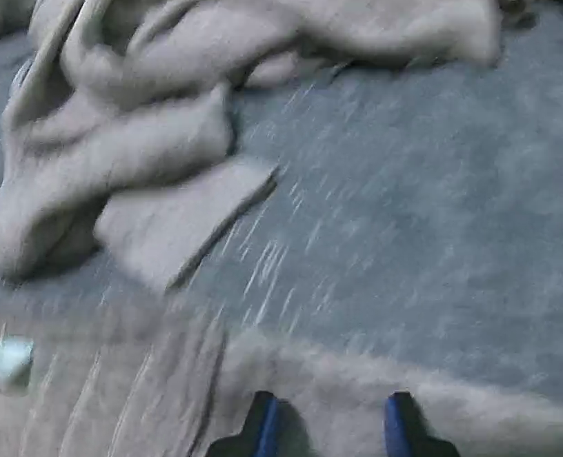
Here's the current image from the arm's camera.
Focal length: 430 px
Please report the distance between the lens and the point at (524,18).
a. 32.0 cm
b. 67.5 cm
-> a. 32.0 cm
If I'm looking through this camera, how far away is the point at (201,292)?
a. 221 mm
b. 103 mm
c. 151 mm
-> c. 151 mm
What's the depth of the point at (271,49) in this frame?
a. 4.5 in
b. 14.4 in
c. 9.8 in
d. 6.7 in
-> c. 9.8 in
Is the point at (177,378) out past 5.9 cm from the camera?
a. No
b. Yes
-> b. Yes
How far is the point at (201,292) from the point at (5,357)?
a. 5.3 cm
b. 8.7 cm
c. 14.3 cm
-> b. 8.7 cm
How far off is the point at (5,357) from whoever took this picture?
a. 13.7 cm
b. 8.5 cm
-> a. 13.7 cm
